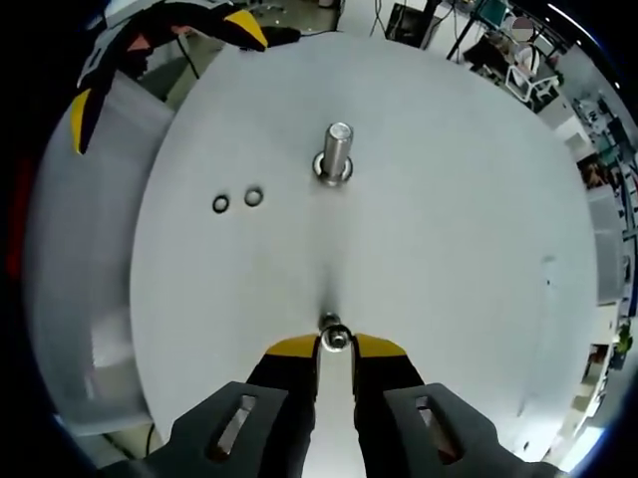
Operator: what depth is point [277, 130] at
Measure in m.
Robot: 0.201 meters.
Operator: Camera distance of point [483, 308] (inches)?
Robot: 7.1 inches.
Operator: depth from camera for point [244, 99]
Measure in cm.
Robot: 21.0 centimeters.
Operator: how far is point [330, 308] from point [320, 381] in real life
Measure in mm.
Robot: 70 millimeters.
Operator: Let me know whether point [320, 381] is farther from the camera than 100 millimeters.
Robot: Yes.
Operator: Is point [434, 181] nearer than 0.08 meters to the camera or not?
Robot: No.
